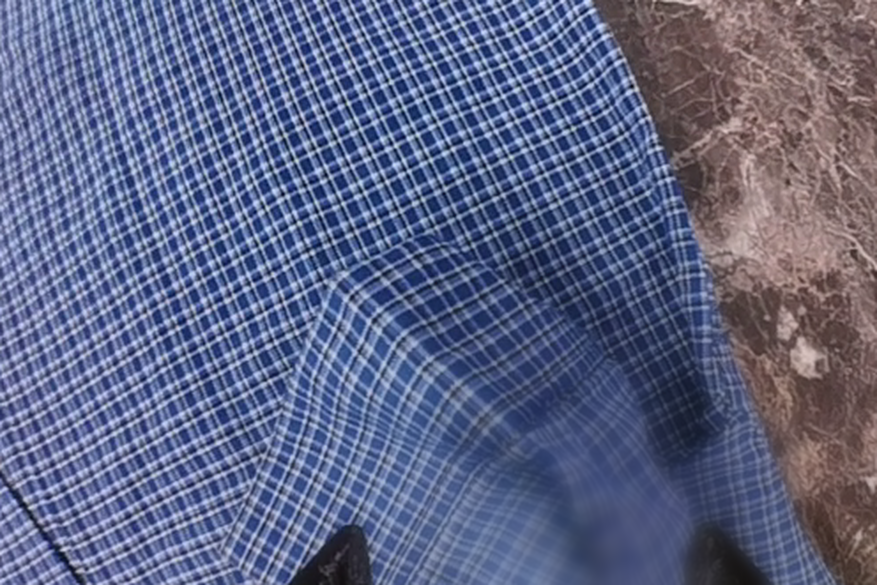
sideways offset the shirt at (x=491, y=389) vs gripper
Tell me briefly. Around 0.9 cm left.
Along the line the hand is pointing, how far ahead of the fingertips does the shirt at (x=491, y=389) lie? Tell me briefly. 4.6 cm from the fingertips.
